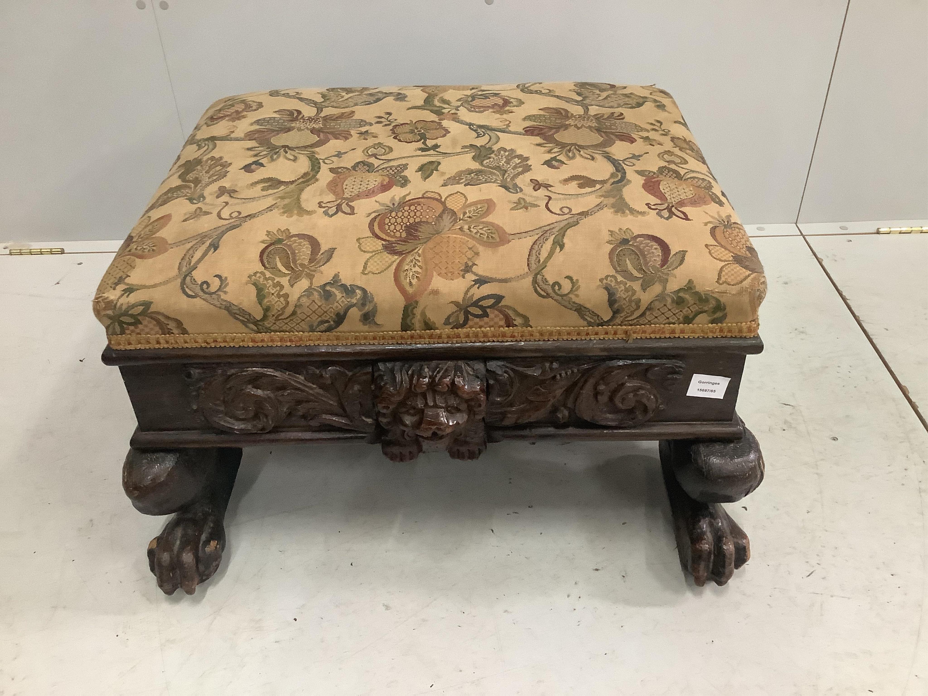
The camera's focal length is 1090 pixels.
- Find the depth of the carved lion mask. In cm, please. No need to be exact. Spell it out.
- One hundred seventeen centimetres
- Find the depth of the gold braid trim. In cm, please. No need to be exact. Spell it out.
- One hundred fourteen centimetres
- Find the depth of the ball and claw foot @ (703, 499). In cm, please. No need to be exact. Spell it out.
- One hundred twenty-nine centimetres
- Find the depth of the stool cushion. In cm, please. No need to be exact. Spell it out.
- One hundred seventeen centimetres
- Find the depth of the surface at (292, 366). In cm, please. No need to be exact. Spell it out.
- One hundred eighteen centimetres
- Find the depth of the surface at (18, 383). In cm, please. No need to be exact. Spell it out.
- One hundred sixty-three centimetres
- Please tell me the depth of the surface at (281, 254) as seen from the camera. In cm, please. No need to be exact. Spell it out.
- One hundred fifteen centimetres
- how about the surface at (874, 553), is it farther than 70 centimetres from the camera
- Yes
